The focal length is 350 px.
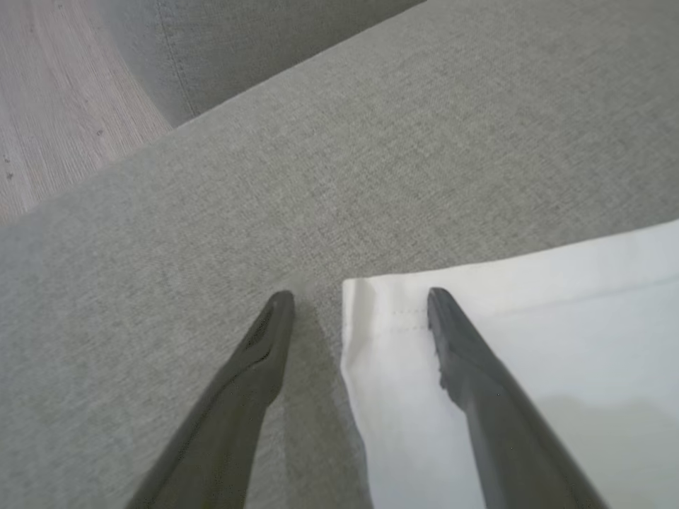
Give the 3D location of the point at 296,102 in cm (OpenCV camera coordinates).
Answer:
(-1.7, -6.1, 14.1)

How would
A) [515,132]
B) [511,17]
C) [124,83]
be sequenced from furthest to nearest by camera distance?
[124,83]
[511,17]
[515,132]

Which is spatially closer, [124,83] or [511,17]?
[511,17]

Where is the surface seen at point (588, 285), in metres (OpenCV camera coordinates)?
(0.074, 0.009, 0.097)

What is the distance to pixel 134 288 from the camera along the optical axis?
11.7 centimetres

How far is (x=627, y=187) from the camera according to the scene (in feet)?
0.35

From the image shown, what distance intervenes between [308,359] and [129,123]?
63.6cm

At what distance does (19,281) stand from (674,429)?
0.696ft

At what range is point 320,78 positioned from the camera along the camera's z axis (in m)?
0.14

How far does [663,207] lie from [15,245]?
0.762ft

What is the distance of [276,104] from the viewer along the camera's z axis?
0.470ft

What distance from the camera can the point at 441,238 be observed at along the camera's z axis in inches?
4.24

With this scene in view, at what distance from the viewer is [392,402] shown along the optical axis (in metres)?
0.09

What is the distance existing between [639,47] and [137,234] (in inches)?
7.98

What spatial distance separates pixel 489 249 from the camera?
4.12 inches

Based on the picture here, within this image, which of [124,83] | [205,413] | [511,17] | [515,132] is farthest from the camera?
[124,83]

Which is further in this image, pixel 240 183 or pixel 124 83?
pixel 124 83

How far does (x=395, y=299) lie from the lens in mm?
103

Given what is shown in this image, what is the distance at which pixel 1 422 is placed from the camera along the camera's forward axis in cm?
10.8

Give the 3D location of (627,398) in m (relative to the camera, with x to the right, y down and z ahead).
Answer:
(0.077, 0.038, 0.084)

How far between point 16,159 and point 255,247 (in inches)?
27.70

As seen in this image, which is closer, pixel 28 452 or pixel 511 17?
pixel 28 452

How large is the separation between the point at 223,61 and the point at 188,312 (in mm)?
231
